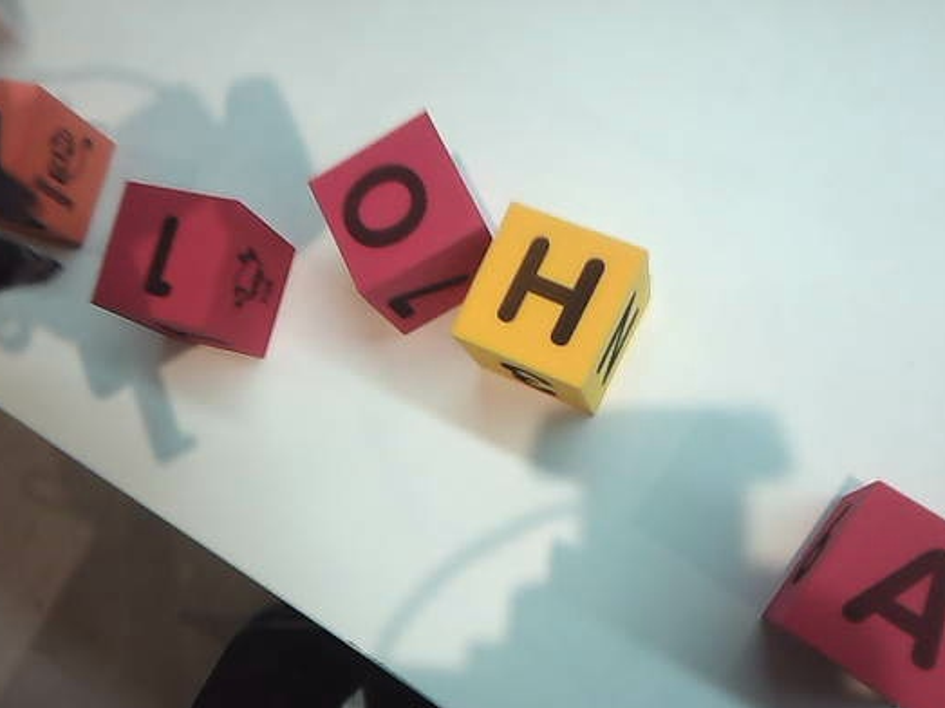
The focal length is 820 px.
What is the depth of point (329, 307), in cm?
34.7
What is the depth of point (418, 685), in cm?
31.4
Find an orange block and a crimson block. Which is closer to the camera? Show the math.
Orange block: pixel (42, 143), depth ≈ 34.9 cm
Crimson block: pixel (194, 270), depth ≈ 30.8 cm
Compare the depths: 30.8 < 34.9
Answer: crimson block
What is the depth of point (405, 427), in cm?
33.1
